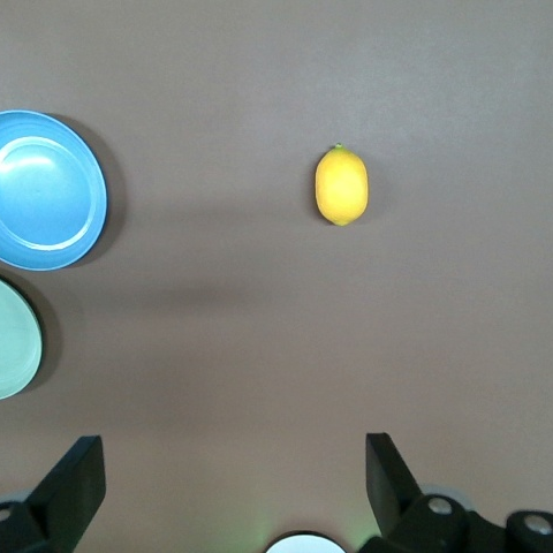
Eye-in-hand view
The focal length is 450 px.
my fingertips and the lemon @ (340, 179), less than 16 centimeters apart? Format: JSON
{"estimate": false}
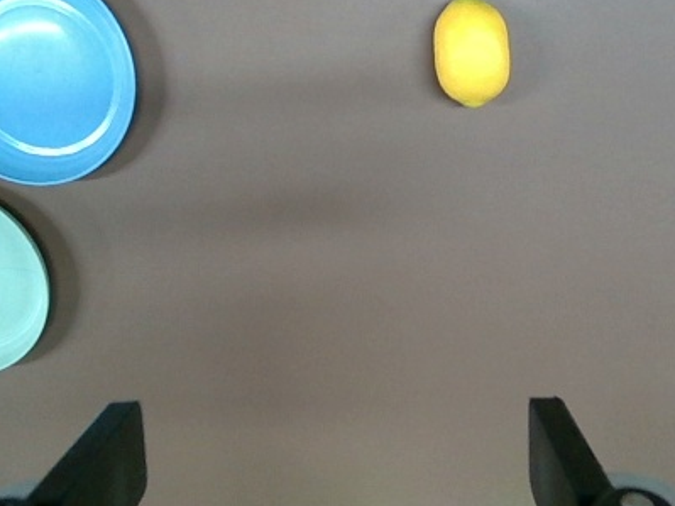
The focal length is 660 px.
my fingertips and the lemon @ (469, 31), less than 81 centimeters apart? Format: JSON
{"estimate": true}
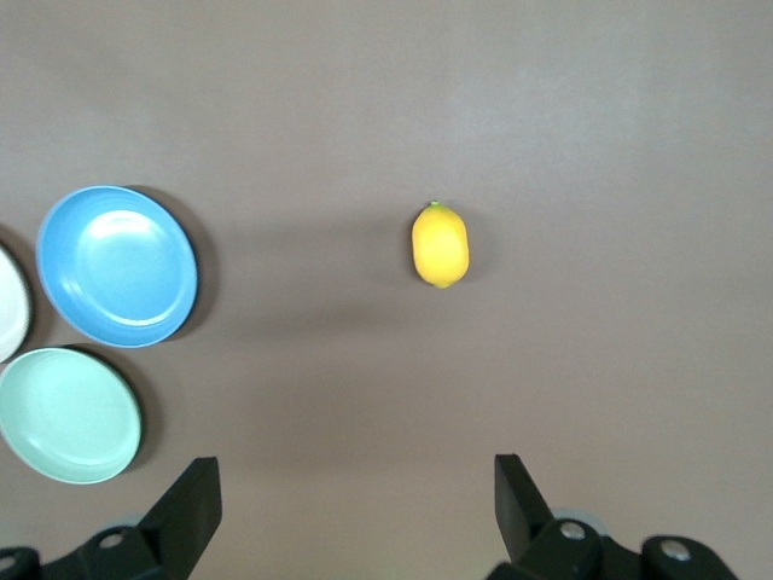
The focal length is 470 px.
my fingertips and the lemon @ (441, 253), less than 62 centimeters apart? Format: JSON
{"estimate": true}
